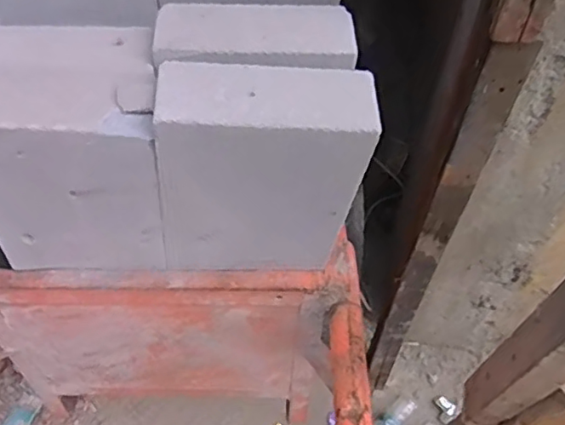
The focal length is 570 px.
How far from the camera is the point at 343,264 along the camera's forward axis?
2.401 ft

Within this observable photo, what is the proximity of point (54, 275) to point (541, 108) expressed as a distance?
0.663 metres

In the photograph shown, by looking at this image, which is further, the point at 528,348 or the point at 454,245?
the point at 454,245

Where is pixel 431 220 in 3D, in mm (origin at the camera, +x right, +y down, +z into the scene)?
(201, 10, 792)

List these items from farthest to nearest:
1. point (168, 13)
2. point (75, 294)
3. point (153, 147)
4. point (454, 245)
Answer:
point (454, 245)
point (75, 294)
point (168, 13)
point (153, 147)

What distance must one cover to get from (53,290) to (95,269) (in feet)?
0.187

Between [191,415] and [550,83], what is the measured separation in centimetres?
106.3

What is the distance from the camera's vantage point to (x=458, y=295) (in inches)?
47.37

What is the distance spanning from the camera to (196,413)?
4.516ft

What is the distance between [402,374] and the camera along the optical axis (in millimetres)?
1380

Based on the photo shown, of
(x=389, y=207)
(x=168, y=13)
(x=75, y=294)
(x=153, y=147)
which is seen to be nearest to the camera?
(x=153, y=147)

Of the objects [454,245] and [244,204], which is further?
[454,245]

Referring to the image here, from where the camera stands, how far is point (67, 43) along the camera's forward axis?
21.85 inches

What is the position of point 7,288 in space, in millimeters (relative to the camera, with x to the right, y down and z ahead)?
(-342, 94, 684)

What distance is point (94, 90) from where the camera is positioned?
514 mm

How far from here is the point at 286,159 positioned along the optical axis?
1.723 ft

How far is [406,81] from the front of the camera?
2010 millimetres

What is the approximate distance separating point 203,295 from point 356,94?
0.333m

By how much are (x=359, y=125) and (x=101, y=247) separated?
34.6 cm

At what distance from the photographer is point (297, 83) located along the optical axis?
1.679ft

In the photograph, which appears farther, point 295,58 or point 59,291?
point 59,291

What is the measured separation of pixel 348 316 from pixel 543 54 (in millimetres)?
392

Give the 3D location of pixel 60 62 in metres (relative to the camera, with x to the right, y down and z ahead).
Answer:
(-0.216, -0.146, 0.536)
